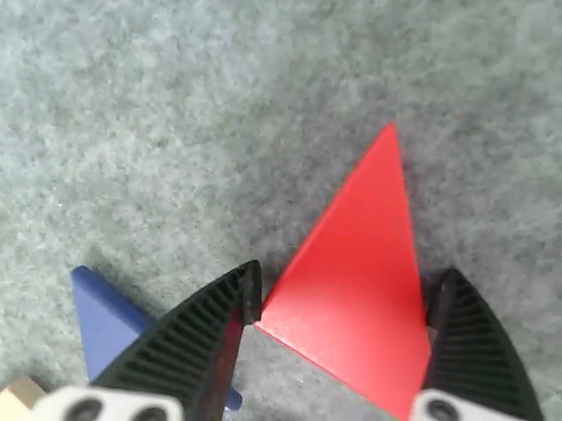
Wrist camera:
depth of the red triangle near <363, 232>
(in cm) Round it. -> 11
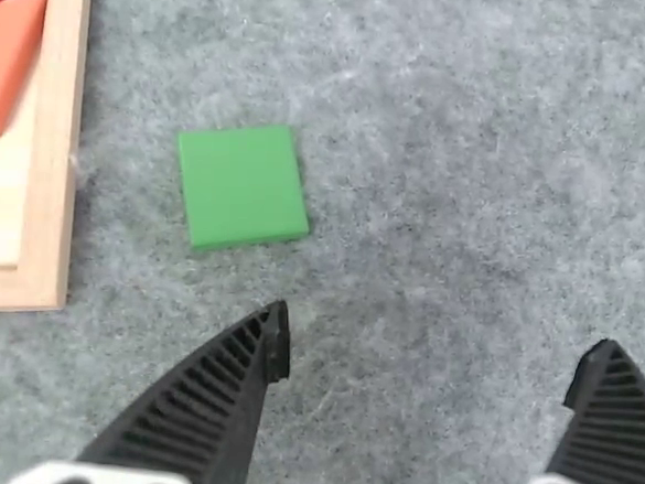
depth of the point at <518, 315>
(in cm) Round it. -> 17
